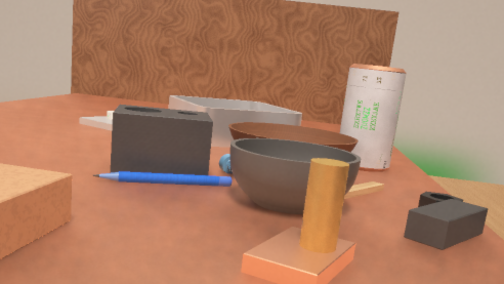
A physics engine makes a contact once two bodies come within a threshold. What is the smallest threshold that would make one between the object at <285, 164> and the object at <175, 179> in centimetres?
1.9
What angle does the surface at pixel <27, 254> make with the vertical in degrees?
90
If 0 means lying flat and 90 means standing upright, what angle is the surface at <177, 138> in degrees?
90
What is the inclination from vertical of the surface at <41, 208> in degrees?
0
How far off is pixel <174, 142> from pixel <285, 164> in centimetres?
13.5
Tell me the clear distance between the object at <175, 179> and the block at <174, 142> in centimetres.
1.1
